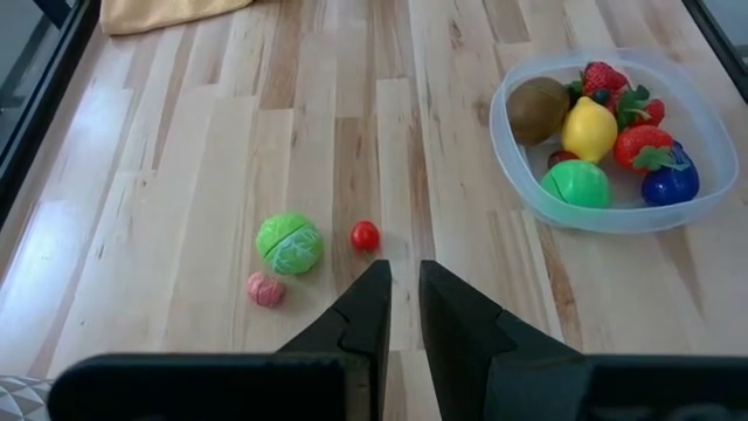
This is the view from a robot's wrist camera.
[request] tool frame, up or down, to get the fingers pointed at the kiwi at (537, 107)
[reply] up
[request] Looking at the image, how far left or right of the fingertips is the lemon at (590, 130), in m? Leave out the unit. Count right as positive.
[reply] 0.163
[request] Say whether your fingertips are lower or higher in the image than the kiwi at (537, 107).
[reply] lower
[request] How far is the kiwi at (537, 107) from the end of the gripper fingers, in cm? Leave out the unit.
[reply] 26.2
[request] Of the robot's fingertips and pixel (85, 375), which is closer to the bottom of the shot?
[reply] pixel (85, 375)
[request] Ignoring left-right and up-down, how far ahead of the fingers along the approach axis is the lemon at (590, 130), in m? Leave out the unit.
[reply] 0.214
